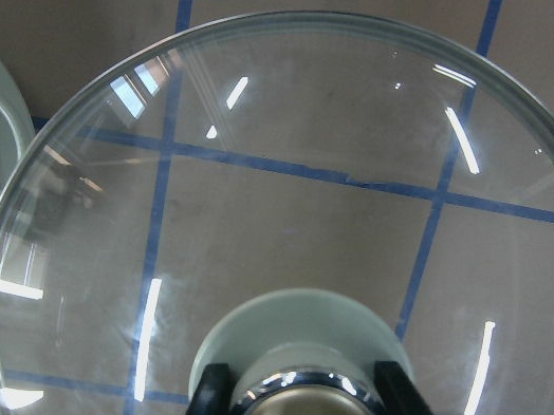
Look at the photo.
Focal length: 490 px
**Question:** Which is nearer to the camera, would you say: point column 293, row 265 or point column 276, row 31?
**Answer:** point column 276, row 31

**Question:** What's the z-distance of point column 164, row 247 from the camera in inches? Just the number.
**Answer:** 15.6

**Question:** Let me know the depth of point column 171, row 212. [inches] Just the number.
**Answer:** 15.4

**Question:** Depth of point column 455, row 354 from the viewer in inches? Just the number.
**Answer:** 16.2

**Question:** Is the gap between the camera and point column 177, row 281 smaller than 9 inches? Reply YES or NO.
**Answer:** NO.

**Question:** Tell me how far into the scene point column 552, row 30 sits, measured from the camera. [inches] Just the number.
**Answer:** 15.5

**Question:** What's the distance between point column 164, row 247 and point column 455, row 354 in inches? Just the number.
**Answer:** 10.1

